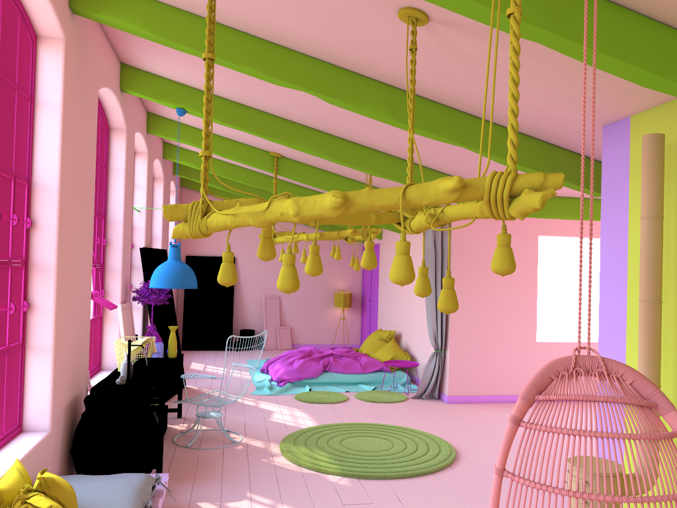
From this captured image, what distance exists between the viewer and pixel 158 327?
8530 millimetres

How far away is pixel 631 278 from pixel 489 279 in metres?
4.86

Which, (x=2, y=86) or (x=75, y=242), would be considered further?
(x=75, y=242)

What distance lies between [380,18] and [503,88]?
3.62 feet

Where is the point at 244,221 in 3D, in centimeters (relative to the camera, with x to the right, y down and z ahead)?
(-44, -18, 271)

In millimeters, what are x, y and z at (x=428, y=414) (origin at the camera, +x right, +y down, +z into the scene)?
(1229, 2107, 8044)

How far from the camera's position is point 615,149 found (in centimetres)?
425

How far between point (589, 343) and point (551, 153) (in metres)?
2.97

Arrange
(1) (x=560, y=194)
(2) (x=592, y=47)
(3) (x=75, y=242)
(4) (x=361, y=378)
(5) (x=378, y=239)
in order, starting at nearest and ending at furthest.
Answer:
(2) (x=592, y=47) → (3) (x=75, y=242) → (1) (x=560, y=194) → (4) (x=361, y=378) → (5) (x=378, y=239)

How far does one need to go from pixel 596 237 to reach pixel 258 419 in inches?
232

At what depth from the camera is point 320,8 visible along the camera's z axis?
386 cm

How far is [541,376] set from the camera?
7.89 feet

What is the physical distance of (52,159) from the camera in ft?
14.1

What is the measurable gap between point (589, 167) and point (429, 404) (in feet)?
15.4

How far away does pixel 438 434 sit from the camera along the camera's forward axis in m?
7.07

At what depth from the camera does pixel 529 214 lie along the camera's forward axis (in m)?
7.20

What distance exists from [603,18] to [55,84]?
367cm

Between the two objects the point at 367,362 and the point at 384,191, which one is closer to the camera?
the point at 384,191

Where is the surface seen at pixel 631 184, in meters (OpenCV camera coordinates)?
(2.03, -0.53, 4.08)

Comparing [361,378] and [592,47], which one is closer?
[592,47]

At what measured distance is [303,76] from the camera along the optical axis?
467 centimetres

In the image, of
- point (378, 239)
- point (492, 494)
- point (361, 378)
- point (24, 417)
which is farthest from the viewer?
point (378, 239)

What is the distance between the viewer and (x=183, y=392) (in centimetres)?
900
